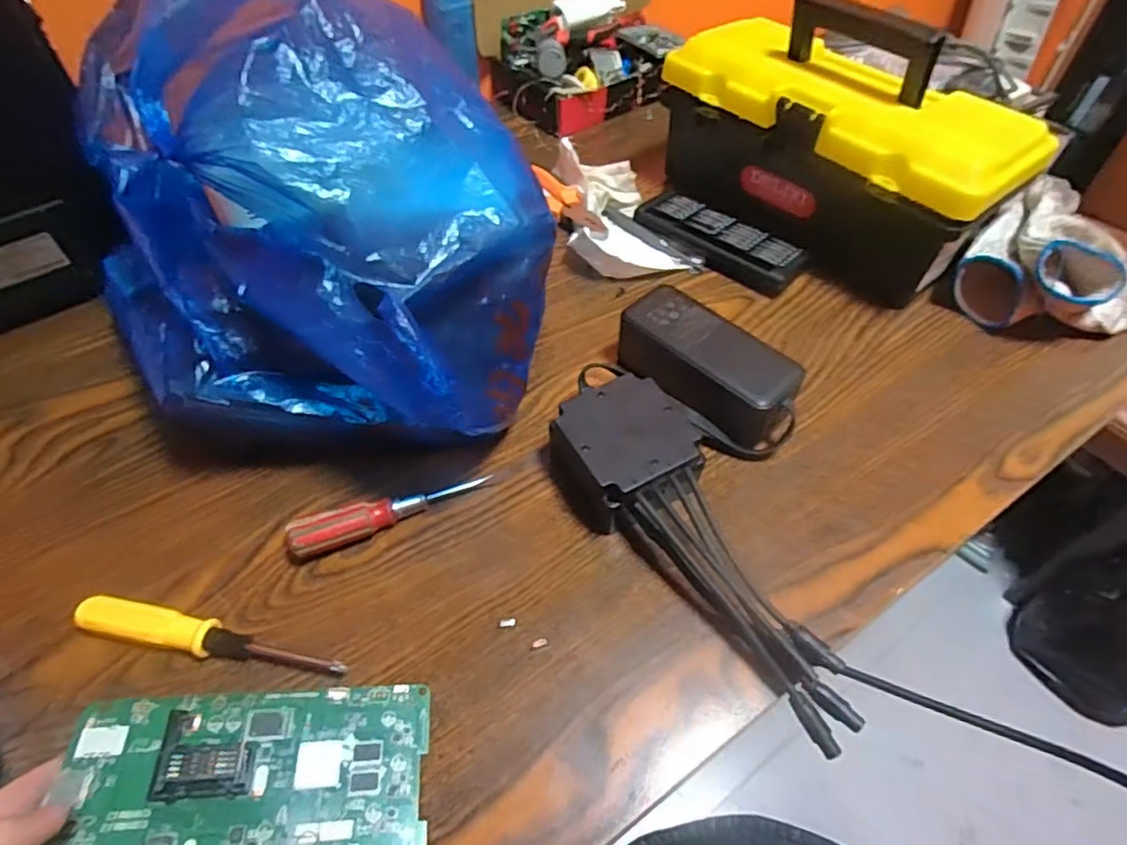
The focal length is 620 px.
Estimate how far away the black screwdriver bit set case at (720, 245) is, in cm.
55.5
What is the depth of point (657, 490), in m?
0.335
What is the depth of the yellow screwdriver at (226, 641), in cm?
34.5
